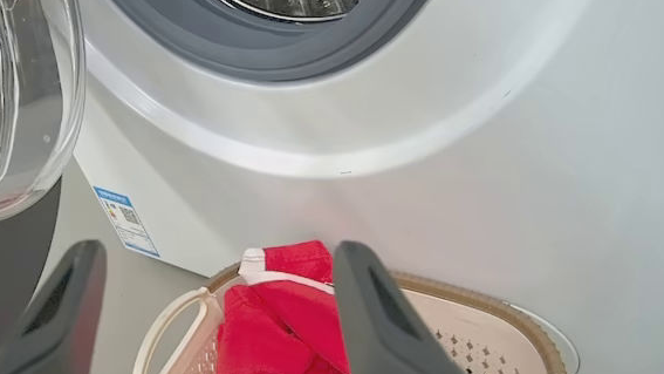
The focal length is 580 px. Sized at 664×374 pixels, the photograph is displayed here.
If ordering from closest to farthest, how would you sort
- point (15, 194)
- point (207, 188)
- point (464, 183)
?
point (15, 194), point (464, 183), point (207, 188)

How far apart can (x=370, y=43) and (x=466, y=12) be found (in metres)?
0.066

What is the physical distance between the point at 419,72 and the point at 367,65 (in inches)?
1.50

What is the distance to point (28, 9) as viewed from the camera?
339 mm

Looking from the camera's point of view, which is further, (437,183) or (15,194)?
(437,183)

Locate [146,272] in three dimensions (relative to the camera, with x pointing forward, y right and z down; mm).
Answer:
(769, -253, 116)

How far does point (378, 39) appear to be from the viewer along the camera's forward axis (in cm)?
40.3

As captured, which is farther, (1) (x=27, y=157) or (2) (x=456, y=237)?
(2) (x=456, y=237)

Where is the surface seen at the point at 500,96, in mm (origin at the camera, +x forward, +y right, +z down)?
(373, 97, -54)

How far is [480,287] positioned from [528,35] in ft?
0.688

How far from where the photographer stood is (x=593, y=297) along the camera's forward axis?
435 millimetres

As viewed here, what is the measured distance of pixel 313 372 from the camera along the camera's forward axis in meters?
0.459

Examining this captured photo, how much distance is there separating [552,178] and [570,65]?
7.9 cm

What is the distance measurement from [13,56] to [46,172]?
0.249ft

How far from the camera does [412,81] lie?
413 mm

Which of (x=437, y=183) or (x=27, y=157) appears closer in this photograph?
(x=27, y=157)

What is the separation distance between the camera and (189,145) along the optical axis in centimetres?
54.2

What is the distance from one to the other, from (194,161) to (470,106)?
0.268 meters

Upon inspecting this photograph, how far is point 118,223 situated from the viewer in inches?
28.95

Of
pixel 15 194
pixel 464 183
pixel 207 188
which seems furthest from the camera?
pixel 207 188

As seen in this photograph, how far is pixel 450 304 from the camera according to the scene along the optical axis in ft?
1.621

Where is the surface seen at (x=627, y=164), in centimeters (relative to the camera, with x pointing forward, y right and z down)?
(36.2, 16.1, -1.2)

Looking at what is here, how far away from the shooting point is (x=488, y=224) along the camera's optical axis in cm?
43.7
